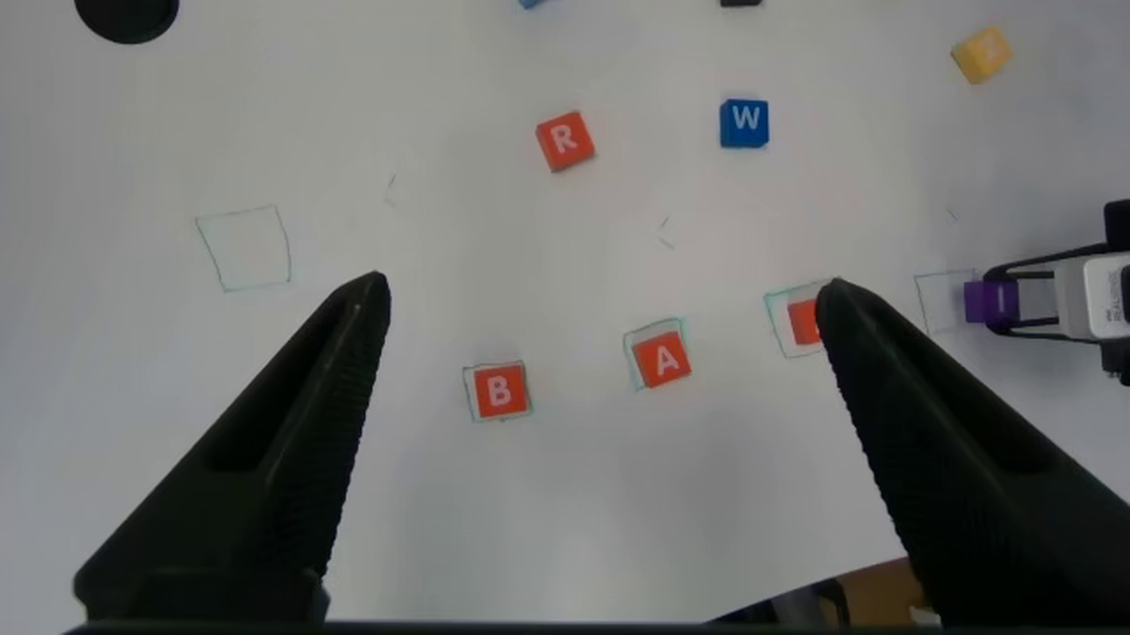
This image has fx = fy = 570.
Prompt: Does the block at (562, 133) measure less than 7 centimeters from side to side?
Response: yes

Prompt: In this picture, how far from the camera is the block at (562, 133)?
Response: about 373 millimeters

